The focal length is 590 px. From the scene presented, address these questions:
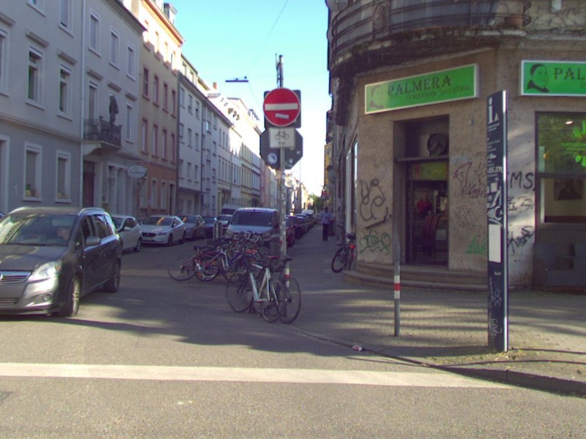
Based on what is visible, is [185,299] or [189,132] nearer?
[185,299]

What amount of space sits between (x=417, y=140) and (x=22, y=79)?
15.4 m

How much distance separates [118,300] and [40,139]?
13.5 m

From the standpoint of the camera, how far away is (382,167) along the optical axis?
40.9 feet

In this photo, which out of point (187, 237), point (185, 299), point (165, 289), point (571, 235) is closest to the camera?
point (571, 235)

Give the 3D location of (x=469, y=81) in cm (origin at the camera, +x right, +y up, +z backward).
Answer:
(319, 246, -1092)

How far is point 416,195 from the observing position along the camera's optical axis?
13262mm

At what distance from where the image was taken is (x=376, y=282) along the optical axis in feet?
38.5

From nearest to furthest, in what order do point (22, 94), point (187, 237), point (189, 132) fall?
point (22, 94)
point (187, 237)
point (189, 132)

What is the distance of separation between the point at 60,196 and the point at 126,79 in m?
9.81

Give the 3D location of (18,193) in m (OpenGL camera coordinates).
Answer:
(-9.92, 0.89, -20.88)

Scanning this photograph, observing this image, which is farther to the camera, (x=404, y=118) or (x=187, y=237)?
(x=187, y=237)

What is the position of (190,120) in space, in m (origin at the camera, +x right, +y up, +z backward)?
(-8.35, 7.73, -47.13)

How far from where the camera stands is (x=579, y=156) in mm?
13211

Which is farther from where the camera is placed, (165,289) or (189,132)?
(189,132)

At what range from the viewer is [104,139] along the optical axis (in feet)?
86.6

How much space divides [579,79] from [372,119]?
3923mm

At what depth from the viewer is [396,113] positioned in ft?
39.3

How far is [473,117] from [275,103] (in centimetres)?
400

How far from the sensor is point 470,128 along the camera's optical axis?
11.1 meters

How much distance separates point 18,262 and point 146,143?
2902 centimetres

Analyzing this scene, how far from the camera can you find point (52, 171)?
23.4m

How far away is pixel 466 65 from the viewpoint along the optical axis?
11.1 meters
